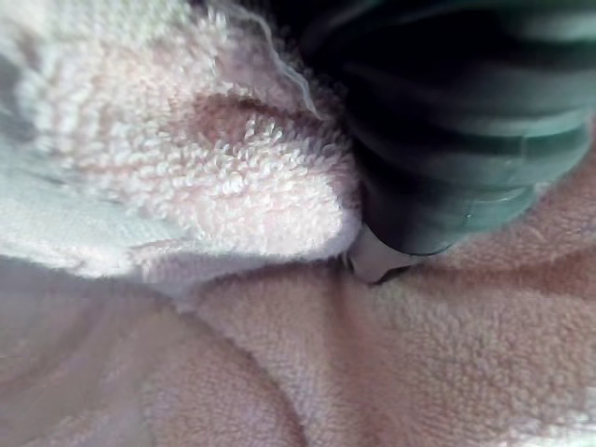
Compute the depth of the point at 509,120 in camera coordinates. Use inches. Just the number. 2.5
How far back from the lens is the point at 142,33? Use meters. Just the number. 0.062
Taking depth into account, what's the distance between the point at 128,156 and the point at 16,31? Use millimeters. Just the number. 30
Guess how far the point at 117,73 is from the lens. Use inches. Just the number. 2.6
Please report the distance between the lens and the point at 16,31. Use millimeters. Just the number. 52
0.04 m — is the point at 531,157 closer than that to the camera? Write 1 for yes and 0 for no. 0
